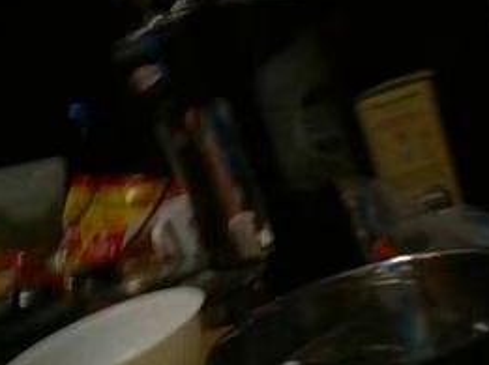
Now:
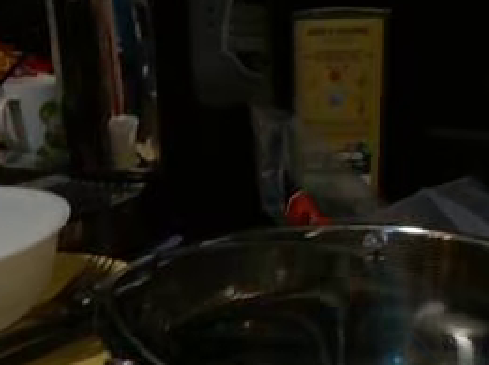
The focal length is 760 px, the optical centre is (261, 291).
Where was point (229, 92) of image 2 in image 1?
[316, 174]
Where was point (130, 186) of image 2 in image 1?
[256, 267]
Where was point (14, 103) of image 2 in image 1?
[168, 223]
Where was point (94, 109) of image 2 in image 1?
[217, 217]
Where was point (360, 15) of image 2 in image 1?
[409, 83]
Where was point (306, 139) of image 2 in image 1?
[388, 193]
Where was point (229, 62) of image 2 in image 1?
[310, 152]
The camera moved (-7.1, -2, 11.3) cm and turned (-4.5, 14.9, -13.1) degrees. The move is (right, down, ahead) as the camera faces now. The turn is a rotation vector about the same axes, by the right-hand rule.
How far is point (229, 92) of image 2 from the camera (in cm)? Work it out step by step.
Same point in image 1: (316, 174)
Lens distortion: small
Corrected for the turn = (316, 174) rotated by (4.5, -14.9, 13.1) degrees = (151, 104)
Disparity in x = 151 − 229 = -78 px
Pixels from centre = 151 − 261 = -110 px
Depth = (focal length × move right − pixels from centre × move ahead) ÷ disparity = (760 × (-7.1) − (-110) × 11.3) ÷ (-78) = (-5396 − (-1243)) ÷ (-78) = -4153 ÷ (-78) = 53.2 cm
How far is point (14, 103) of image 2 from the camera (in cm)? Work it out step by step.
Same point in image 1: (168, 223)
Lens distortion: small
Corrected for the turn = (168, 223) rotated by (4.5, -14.9, 13.1) degrees = (-18, 111)
Disparity in x = -18 − 14 = -32 px
Pixels from centre = -18 − 261 = -279 px
Depth = (focal length × move right − pixels from centre × move ahead) ÷ disparity = (760 × (-7.1) − (-279) × 11.3) ÷ (-32) = (-5396 − (-3152.7)) ÷ (-32) = -2243.3 ÷ (-32) = 70.1 cm
